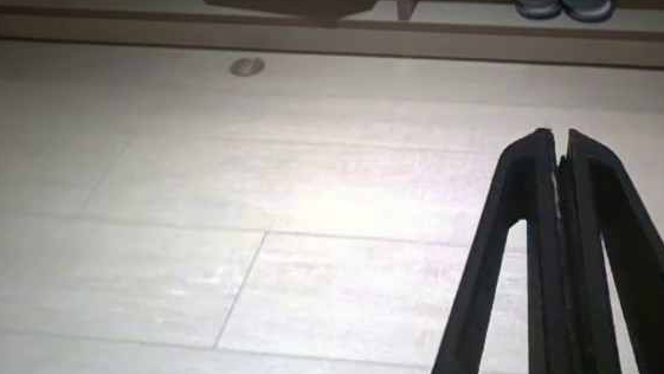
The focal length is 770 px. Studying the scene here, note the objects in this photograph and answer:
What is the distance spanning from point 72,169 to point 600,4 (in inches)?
34.84

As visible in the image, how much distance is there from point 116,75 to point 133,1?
0.490 ft

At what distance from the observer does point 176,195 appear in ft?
3.884

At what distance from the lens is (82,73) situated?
1.465m

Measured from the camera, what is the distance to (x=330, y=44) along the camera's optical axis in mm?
1395

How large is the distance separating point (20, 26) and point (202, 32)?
0.355 metres

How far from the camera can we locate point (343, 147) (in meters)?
1.208

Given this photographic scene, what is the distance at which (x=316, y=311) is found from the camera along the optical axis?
38.42 inches

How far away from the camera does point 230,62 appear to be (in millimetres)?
1437

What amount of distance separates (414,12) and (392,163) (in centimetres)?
33.2

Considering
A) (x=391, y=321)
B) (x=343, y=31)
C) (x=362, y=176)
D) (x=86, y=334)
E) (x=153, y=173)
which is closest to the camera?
(x=391, y=321)

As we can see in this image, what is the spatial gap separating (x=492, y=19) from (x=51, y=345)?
2.708 ft

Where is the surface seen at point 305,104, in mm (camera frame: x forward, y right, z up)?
(1307, -37, 137)

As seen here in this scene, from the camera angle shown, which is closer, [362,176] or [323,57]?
[362,176]

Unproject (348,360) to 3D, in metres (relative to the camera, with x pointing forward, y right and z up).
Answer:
(0.913, 0.022, -0.202)

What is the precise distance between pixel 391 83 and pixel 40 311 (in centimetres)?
62.9

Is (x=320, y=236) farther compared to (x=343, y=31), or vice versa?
(x=343, y=31)

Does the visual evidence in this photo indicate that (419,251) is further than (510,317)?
Yes

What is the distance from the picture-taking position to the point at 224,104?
1338 millimetres

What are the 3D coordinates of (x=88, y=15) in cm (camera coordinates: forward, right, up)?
(149.8, -42.7, 30.9)

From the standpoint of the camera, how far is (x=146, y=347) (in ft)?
3.222

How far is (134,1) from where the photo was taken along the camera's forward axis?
58.94 inches

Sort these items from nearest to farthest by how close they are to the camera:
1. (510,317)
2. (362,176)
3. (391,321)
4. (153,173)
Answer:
(510,317)
(391,321)
(362,176)
(153,173)
